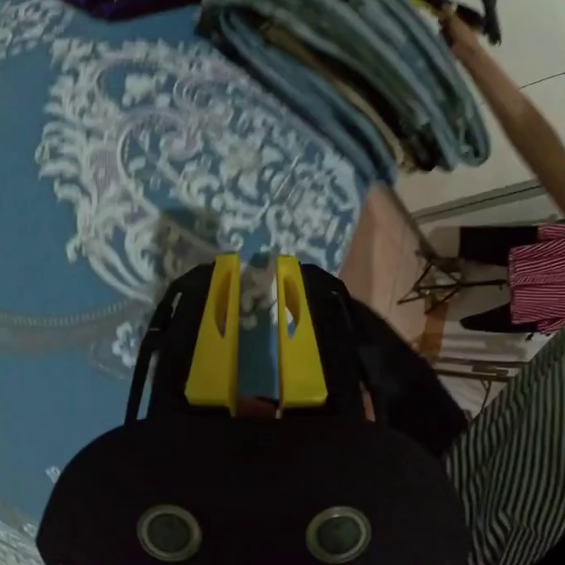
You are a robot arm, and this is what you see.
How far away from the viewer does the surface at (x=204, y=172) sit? around 32.7 cm
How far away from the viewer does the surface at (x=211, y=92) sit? around 33.9 cm
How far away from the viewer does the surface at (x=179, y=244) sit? around 30.3 cm
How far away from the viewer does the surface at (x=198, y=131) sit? around 32.4 cm
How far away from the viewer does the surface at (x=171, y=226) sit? around 29.7 cm
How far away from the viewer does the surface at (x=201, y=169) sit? around 32.6 cm
